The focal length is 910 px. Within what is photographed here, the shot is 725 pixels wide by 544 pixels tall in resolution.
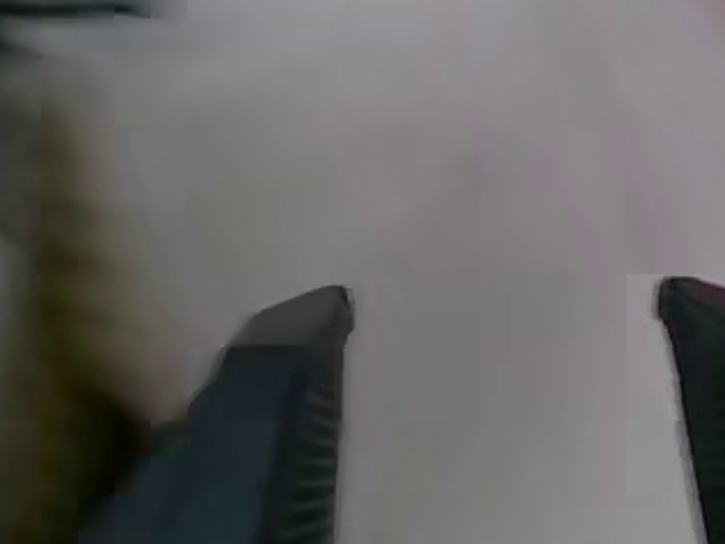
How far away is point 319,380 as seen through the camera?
0.257ft

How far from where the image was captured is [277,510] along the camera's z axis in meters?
0.06

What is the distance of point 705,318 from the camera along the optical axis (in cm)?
8.1

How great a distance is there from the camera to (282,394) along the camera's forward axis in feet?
0.24

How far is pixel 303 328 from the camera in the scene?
82mm
